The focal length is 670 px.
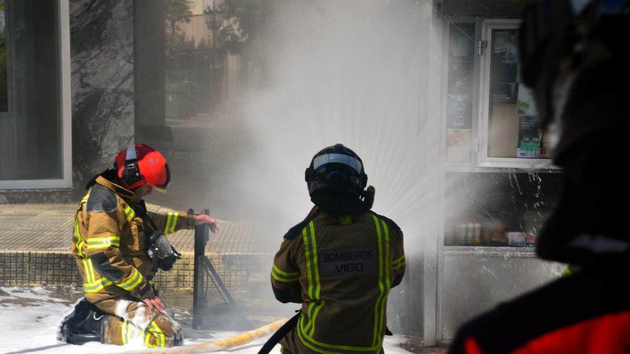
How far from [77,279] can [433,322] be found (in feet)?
11.5

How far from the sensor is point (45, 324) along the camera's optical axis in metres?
5.36

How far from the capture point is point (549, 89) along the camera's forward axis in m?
0.87

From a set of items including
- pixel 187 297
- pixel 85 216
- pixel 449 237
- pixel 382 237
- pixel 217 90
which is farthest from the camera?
pixel 217 90

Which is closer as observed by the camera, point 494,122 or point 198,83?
point 494,122

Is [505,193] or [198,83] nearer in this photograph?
[505,193]

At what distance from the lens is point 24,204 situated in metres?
8.86

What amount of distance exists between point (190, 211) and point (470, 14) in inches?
100

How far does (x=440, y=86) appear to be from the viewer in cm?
478

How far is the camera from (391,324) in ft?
17.7

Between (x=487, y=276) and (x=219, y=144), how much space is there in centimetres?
512

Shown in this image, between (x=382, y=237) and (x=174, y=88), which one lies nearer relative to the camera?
(x=382, y=237)

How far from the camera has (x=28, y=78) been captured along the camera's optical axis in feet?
31.0

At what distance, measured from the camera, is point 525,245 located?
16.6 feet

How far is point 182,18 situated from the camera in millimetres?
9328

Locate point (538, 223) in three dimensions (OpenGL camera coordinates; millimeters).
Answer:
(1732, -362, -5191)

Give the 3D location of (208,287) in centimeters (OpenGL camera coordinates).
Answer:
(-101, -105, -633)

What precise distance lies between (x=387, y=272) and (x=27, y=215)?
253 inches

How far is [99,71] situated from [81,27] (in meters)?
0.62

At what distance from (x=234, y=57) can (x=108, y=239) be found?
5378 millimetres

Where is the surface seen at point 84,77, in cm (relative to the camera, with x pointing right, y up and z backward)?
(-306, 132, -888)

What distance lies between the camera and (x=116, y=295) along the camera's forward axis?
455 centimetres

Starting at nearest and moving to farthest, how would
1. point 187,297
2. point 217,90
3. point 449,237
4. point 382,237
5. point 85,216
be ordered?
point 382,237 → point 85,216 → point 449,237 → point 187,297 → point 217,90
